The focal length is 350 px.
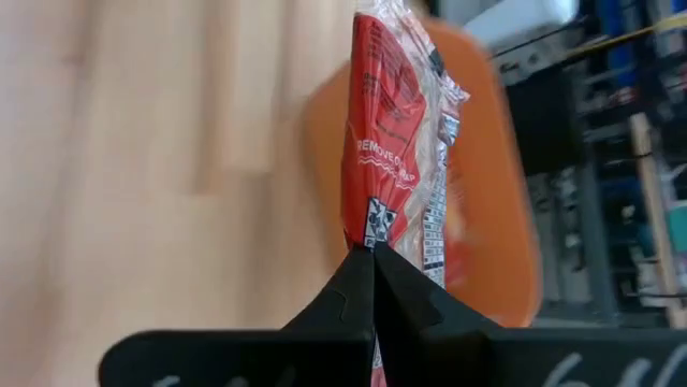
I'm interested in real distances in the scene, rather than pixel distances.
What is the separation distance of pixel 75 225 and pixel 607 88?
2.965 m

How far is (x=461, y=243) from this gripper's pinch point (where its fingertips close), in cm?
30.2

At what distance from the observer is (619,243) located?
229.2cm

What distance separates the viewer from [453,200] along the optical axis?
40.1cm

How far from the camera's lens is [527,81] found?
216.9 cm

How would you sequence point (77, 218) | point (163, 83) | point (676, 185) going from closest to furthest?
point (77, 218)
point (163, 83)
point (676, 185)

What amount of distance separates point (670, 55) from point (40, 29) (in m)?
2.946

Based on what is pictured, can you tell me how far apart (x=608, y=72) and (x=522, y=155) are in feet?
2.903

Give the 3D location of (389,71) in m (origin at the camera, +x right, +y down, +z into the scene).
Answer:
(0.017, -0.044, 0.124)

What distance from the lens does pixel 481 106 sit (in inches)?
14.66

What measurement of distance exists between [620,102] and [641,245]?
0.935m

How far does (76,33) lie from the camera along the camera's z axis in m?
0.210

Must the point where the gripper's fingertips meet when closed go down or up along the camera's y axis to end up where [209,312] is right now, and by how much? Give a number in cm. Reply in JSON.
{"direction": "down", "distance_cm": 6.3}

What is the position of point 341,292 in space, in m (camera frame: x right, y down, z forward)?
(0.000, 0.020, 0.072)

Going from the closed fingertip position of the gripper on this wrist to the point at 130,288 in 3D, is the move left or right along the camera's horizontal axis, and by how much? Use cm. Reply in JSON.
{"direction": "left", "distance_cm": 14.0}

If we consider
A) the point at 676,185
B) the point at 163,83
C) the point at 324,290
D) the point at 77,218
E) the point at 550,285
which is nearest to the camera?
the point at 324,290

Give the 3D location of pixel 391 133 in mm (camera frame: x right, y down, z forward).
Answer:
(17, -21, 122)

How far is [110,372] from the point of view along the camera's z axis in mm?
36

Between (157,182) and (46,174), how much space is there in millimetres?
57

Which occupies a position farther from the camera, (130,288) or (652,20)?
(652,20)

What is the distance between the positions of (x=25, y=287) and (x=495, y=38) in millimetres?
2790

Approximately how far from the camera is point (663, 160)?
2.130 m

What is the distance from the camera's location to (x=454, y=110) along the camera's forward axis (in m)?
0.166

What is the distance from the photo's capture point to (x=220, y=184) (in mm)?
260

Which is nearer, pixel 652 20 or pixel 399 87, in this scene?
pixel 399 87

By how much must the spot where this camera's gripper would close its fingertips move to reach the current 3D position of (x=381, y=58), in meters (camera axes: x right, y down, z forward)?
(0.004, -0.066, 0.012)

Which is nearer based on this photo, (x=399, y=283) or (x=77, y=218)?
(x=399, y=283)
